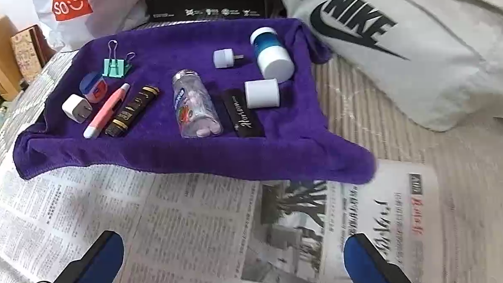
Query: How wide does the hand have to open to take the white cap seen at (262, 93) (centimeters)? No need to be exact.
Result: 3cm
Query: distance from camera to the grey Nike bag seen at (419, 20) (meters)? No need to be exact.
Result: 0.18m
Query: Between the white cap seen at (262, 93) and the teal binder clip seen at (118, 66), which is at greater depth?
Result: the teal binder clip
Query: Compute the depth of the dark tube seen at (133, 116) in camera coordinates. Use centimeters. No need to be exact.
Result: 27cm
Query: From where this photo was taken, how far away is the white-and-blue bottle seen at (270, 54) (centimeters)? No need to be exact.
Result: 26cm
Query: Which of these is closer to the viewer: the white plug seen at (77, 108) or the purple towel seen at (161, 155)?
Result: the purple towel
